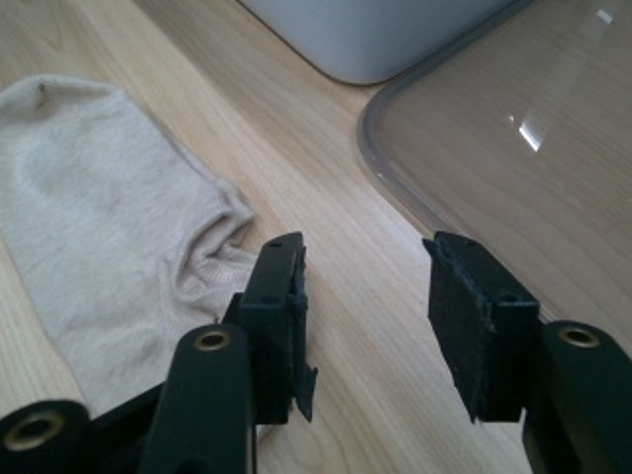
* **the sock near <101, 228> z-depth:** 18.0 centimeters
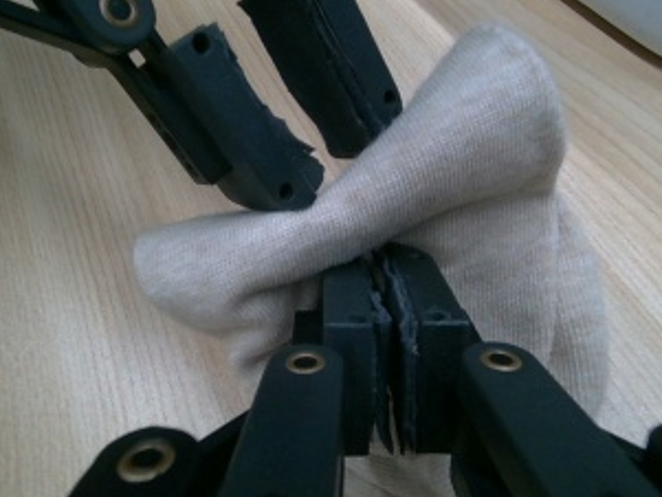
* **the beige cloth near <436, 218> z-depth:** 8.3 centimeters
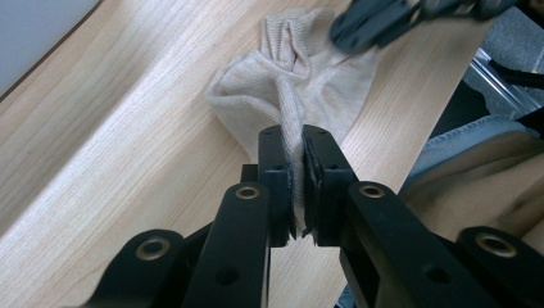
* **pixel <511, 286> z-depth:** 5.1 centimeters
